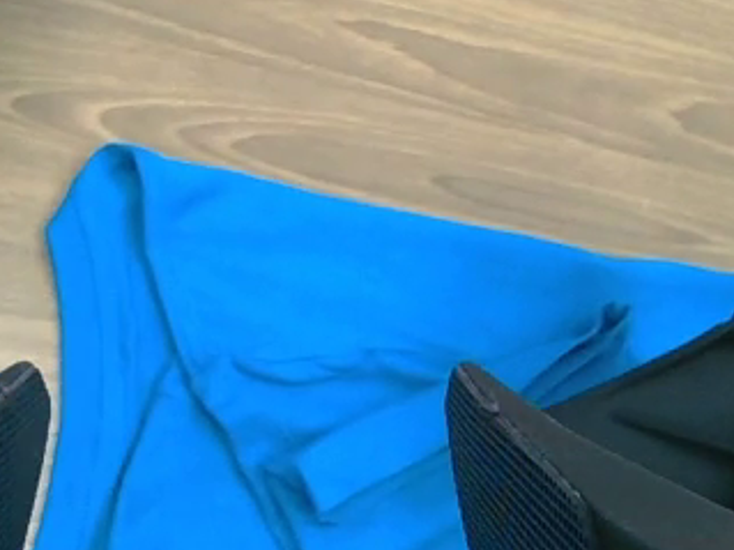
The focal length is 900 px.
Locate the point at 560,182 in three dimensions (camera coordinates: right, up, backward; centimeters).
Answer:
(9.3, 4.5, -44.8)

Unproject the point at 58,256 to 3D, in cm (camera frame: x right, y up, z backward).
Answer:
(-11.8, 0.7, -33.4)

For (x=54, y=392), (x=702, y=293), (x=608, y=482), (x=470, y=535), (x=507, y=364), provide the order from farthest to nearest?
(x=702, y=293)
(x=507, y=364)
(x=54, y=392)
(x=470, y=535)
(x=608, y=482)

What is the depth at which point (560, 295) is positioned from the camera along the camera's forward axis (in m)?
0.414

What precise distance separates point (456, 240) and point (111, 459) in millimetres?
176

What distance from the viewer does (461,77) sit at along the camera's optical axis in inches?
17.56

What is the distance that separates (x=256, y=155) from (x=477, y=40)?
141 millimetres

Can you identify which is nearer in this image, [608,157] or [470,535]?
[470,535]

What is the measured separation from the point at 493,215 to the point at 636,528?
0.348 m

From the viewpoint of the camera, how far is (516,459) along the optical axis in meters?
0.111

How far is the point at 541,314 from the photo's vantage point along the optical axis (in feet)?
1.336

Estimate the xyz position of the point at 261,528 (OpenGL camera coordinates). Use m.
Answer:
(-0.040, -0.094, -0.333)

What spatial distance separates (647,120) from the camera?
48.5cm

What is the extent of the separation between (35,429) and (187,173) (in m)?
0.232

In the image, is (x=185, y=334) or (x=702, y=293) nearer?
(x=185, y=334)

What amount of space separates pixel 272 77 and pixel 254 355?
0.432ft

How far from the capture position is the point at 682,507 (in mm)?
90

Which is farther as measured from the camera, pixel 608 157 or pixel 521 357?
pixel 608 157

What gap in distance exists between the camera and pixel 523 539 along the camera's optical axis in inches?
4.24

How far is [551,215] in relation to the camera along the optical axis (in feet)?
1.441

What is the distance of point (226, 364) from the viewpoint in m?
0.345

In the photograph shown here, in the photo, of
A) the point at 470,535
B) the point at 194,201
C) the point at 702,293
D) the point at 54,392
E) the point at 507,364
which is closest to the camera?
the point at 470,535

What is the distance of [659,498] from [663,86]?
1.456 ft
